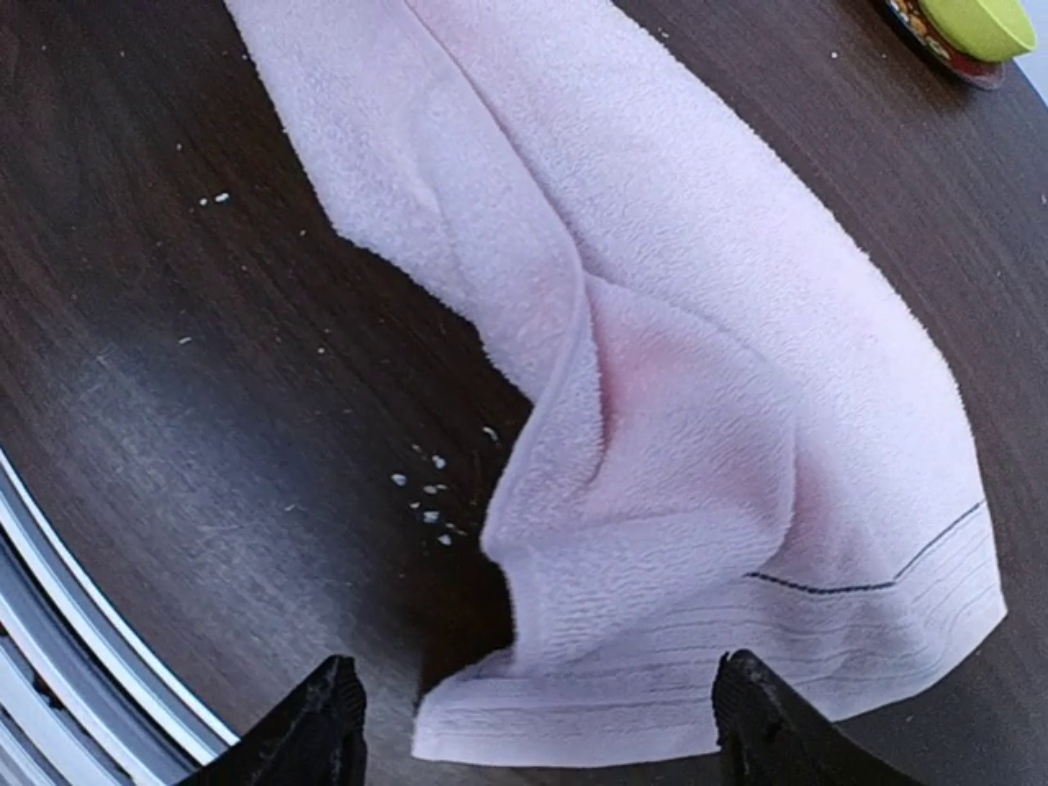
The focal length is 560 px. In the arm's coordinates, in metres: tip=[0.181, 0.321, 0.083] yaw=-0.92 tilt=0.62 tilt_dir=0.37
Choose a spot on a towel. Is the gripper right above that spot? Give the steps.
Towel: at (744, 467)
Spot straight below the gripper: (494, 608)
Error right in the image ~ 0.067 m
Error up in the image ~ 0.042 m
Image right, in the arm's axes = (cos(yaw), sin(yaw)) = (cos(-0.92), sin(-0.92)) = (0.606, -0.796)
Image up, in the arm's axes = (-sin(yaw), cos(yaw)) = (0.796, 0.606)
Move = error right * image right + error up * image up = 0.067 * (0.606, -0.796) + 0.042 * (0.796, 0.606) = (0.074, -0.028) m
New position = tip + move = (0.181, 0.321) + (0.074, -0.028) = (0.255, 0.293) m
Distance to move = sqrt(0.074**2 + (-0.028)**2) = 0.079 m
Lined up (within 0.02 m)? 0.079 >= 0.02, so no
